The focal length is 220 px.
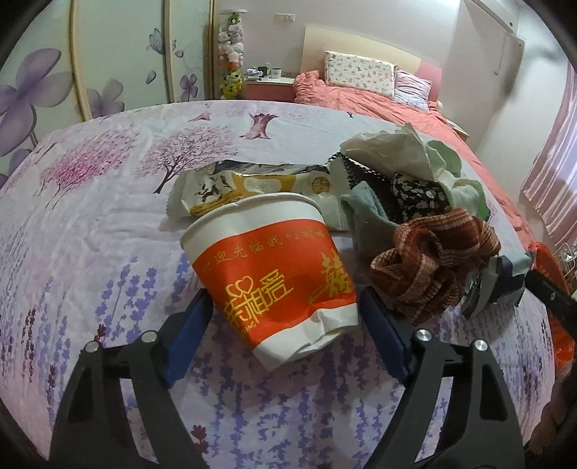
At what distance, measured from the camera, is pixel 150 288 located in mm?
126

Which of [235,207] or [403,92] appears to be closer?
[235,207]

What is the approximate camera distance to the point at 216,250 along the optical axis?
0.311 ft

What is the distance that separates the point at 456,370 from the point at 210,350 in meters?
0.121

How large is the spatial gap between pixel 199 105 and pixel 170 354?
421 millimetres

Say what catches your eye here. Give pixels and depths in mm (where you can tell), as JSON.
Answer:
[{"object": "tabletop", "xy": [90, 217]}, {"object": "reddish woven cloth", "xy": [433, 267], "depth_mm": 85}, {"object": "yellow snack wrapper", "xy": [252, 189]}, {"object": "orange-and-white paper cup", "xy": [274, 274], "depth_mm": 95}]

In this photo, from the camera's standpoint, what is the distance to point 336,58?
1.442 m

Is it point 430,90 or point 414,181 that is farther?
point 430,90

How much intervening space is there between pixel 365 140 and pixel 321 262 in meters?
0.167

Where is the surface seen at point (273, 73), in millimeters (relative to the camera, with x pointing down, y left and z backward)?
(-1495, 132, -1639)

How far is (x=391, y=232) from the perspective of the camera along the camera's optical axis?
122 millimetres

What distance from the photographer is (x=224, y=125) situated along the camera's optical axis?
282 millimetres

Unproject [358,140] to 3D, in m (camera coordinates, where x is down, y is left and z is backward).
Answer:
(-0.101, -0.075, -0.213)

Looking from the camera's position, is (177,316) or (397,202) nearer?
(177,316)

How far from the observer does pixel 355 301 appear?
0.333 ft

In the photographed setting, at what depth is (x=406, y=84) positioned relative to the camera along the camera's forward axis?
1.532 m

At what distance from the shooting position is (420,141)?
0.158m

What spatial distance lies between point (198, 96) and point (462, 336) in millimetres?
2206
